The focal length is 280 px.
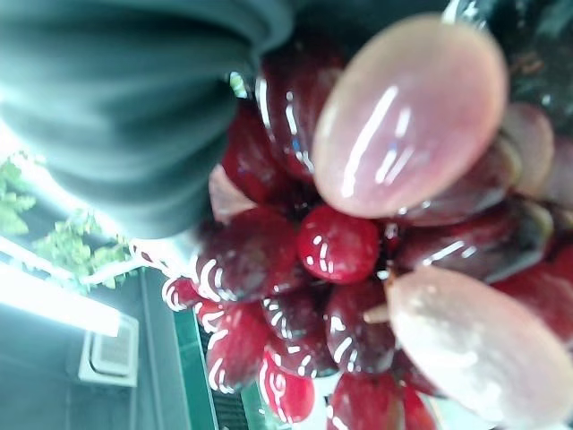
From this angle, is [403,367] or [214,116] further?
[403,367]

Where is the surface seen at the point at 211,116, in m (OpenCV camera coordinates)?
(-0.015, -0.027, 0.068)

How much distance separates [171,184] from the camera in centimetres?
7.4

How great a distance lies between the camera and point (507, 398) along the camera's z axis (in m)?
0.070

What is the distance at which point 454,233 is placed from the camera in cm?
6.7

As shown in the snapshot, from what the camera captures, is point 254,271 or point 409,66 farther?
point 254,271

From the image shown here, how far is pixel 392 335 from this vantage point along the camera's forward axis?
7.8cm

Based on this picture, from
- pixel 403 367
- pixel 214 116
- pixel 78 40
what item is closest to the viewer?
pixel 78 40

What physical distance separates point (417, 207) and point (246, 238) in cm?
4.5

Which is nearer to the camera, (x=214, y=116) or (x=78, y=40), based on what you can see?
(x=78, y=40)

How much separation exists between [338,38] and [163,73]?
5.6 centimetres

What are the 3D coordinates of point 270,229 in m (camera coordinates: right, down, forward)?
(-0.001, 0.000, 0.085)

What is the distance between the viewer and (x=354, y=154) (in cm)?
6.1

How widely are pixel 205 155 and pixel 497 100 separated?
0.068m

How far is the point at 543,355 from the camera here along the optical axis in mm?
69

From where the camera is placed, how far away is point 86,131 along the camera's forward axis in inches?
2.25

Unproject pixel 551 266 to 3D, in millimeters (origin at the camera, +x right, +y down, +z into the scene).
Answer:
(69, 9, 71)

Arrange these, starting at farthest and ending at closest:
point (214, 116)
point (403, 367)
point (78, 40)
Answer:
1. point (403, 367)
2. point (214, 116)
3. point (78, 40)

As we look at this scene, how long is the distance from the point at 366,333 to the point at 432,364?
19mm

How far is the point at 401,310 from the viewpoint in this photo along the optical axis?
6.4cm

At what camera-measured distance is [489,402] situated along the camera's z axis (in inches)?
2.82

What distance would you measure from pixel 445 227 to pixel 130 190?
0.079 metres

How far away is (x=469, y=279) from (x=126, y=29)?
3.23 inches
